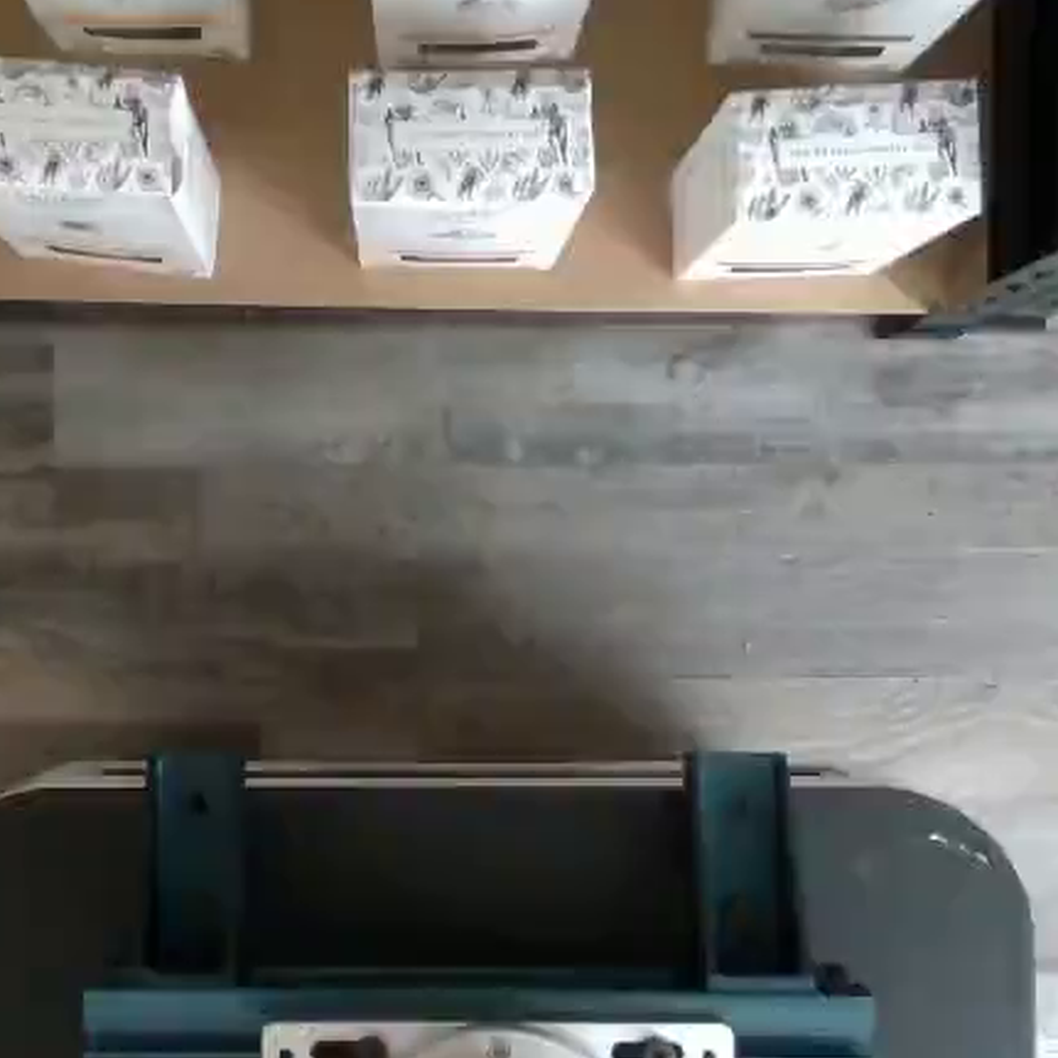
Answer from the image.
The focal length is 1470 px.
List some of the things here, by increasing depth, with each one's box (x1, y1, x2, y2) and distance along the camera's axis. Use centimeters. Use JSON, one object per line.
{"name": "white patterned box", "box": [673, 81, 984, 280], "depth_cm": 75.1}
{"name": "white patterned box", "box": [349, 69, 594, 270], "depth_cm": 75.3}

